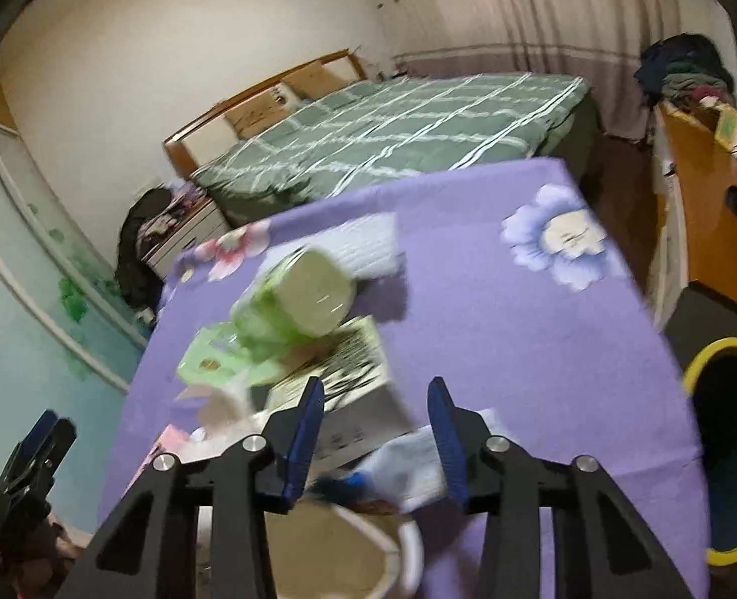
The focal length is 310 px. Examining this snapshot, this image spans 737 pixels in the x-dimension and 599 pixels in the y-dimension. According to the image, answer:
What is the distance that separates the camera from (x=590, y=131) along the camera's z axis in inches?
45.77

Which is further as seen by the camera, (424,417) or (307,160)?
(307,160)

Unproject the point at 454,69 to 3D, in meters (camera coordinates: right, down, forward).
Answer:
(0.810, -2.231, 2.286)

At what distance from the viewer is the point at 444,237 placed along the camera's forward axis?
0.305m

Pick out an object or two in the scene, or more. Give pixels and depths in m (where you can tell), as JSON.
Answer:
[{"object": "counter", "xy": [528, 308], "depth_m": 0.218}, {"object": "yellow-rimmed bin", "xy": [728, 353]}, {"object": "white wad", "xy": [408, 463], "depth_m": 0.124}, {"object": "paper bowl", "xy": [403, 549]}]

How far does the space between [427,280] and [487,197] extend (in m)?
0.132

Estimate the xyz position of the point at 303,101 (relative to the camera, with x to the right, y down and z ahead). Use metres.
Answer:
(-0.529, -1.613, 2.087)

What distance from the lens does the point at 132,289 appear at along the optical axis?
5.177 ft

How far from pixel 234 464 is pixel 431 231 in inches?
11.60

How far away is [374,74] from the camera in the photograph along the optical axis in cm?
256.1

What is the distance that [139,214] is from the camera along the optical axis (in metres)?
1.489

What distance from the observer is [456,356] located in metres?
0.215

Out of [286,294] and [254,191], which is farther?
[254,191]

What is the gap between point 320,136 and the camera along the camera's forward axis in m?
1.499

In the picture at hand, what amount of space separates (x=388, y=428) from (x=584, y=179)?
6.911ft

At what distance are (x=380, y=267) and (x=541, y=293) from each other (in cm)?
13.7

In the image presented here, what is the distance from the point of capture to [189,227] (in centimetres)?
168.6

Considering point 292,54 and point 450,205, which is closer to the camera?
point 450,205
